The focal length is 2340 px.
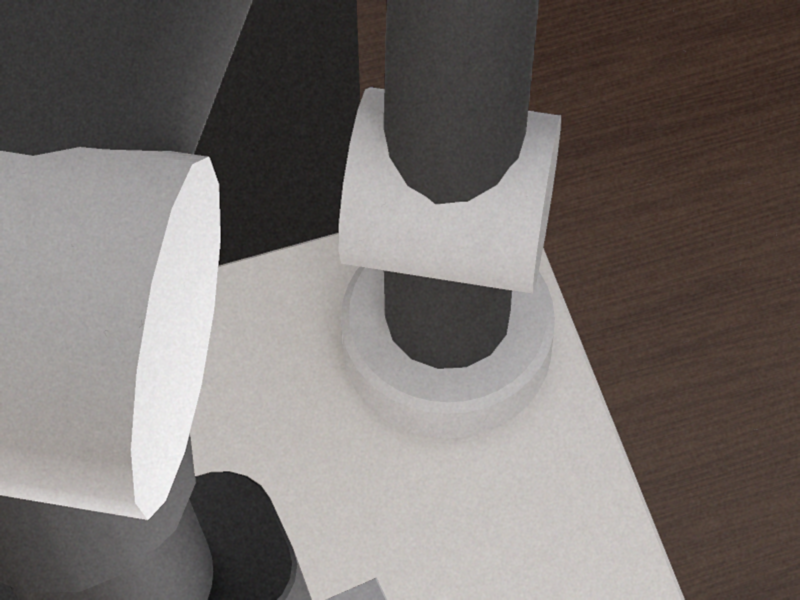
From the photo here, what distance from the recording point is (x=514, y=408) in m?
1.128

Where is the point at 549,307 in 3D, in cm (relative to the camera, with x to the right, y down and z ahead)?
(7.2, 0.4, 113.3)

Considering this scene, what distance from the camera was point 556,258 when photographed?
2.190m

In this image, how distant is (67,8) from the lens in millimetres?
499

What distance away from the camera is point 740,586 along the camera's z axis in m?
2.030

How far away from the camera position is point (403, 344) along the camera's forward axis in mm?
1113

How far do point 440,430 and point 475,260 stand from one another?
14.5 centimetres

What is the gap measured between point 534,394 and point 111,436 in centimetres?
67.9

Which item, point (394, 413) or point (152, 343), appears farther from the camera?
point (394, 413)

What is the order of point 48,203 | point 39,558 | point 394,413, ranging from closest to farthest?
point 48,203 → point 39,558 → point 394,413

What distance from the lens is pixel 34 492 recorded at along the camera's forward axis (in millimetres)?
495

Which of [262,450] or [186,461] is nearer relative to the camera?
[186,461]

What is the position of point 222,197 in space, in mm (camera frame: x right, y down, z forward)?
(-134, -78, 1772)

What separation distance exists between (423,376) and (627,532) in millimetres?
122

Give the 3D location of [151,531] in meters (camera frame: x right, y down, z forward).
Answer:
(-0.058, 0.054, 0.542)

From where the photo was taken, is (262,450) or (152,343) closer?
(152,343)

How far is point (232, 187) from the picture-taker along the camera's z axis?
1.765 meters

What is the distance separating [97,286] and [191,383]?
6.7 cm

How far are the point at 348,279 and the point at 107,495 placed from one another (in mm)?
697

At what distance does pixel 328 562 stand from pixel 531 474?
10.7 centimetres

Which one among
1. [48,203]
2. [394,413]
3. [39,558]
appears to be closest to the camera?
[48,203]

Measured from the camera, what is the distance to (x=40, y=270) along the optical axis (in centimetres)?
46.9

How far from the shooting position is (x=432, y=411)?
1.108m
